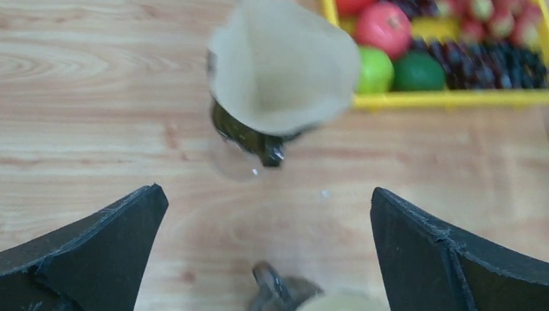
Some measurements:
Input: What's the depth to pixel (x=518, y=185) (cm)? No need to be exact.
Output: Approx. 56cm.
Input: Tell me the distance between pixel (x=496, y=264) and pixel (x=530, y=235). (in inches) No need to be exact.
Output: Approx. 23in.
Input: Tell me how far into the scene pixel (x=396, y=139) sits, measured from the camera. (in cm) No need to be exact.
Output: Approx. 54cm.
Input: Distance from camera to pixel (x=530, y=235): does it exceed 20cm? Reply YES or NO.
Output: YES.
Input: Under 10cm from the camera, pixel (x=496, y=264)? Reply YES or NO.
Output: YES.
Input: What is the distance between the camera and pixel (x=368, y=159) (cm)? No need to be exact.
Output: Approx. 52cm.
